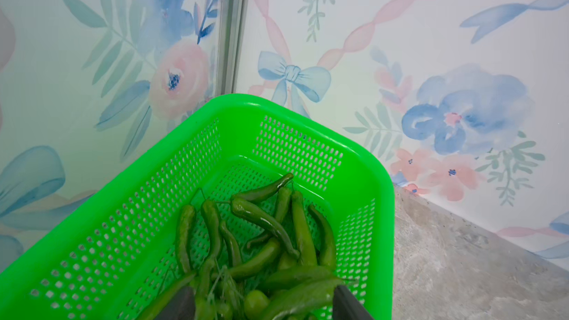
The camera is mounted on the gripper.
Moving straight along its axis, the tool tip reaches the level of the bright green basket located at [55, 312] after five centimetres.
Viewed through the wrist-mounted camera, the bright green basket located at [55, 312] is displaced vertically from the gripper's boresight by nine centimetres down.
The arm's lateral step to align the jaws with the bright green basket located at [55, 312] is sixteen centimetres left.
